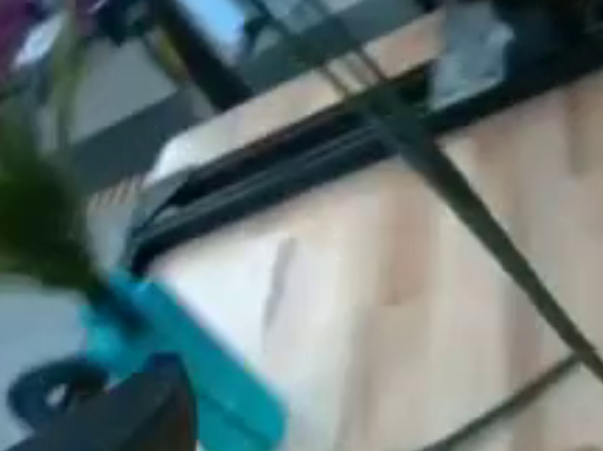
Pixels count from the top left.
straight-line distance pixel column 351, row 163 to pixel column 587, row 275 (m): 0.25
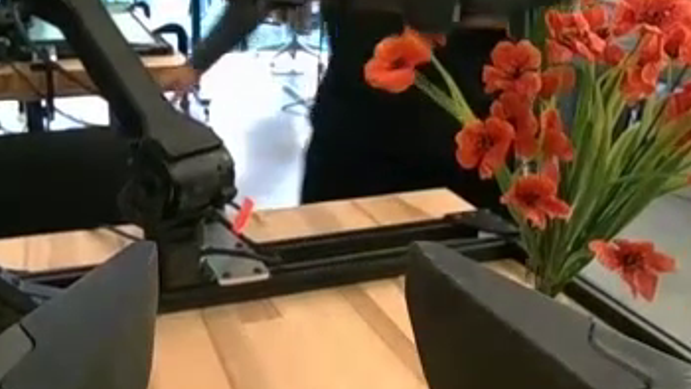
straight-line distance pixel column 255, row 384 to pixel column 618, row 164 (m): 0.30
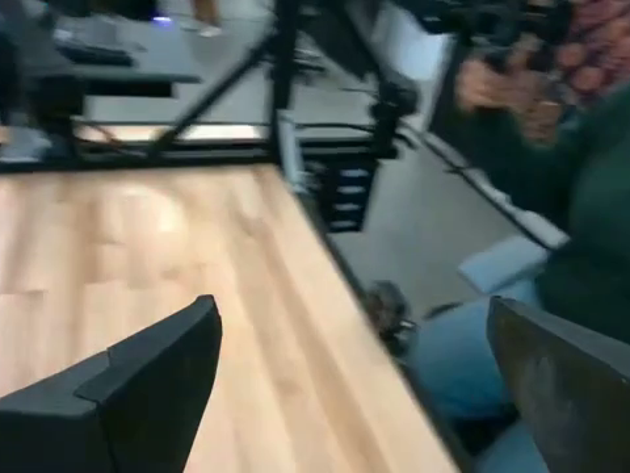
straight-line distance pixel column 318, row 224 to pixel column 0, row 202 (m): 0.46
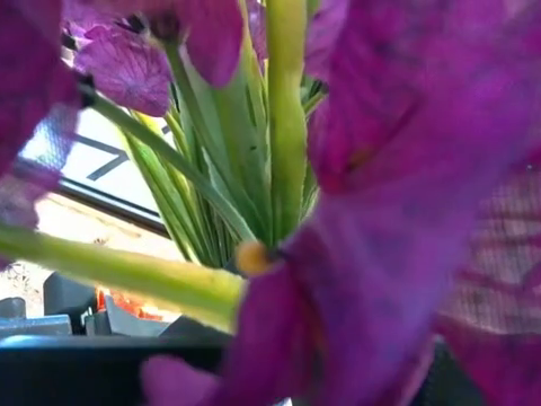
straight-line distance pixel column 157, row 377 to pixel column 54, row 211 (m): 0.44
